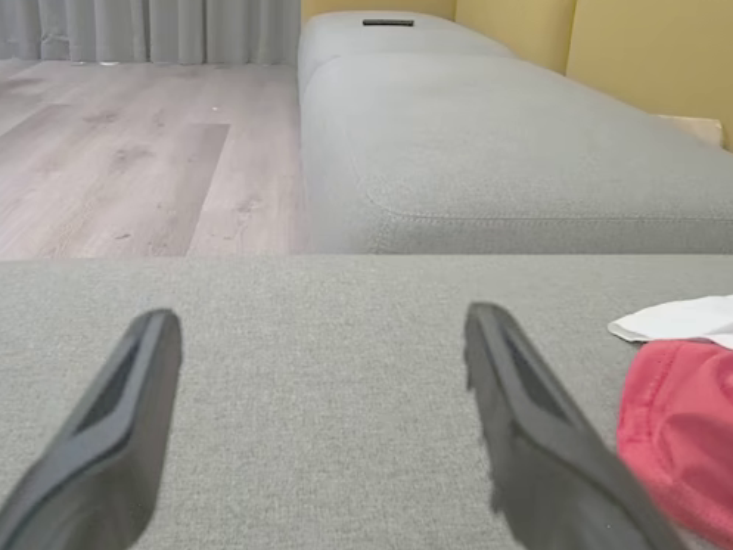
How distant is the spot at x=303, y=289 from the spot at x=168, y=233 in m? Round it.
Answer:
A string stretched from the spot at x=168, y=233 to the spot at x=303, y=289 would measure 1.2 m.
I'm trying to figure out if the spot at x=303, y=289 or the spot at x=698, y=80 is closer to the camera. Which?
Answer:
Depth-wise, of the spot at x=303, y=289 and the spot at x=698, y=80, the nearer is the spot at x=303, y=289.
Is the spot at x=282, y=535 more in the foreground than the spot at x=168, y=233? Yes or no?
Answer:
yes
is the spot at x=219, y=64 nearer to camera compared to the spot at x=325, y=308
Yes or no?
Answer:
no
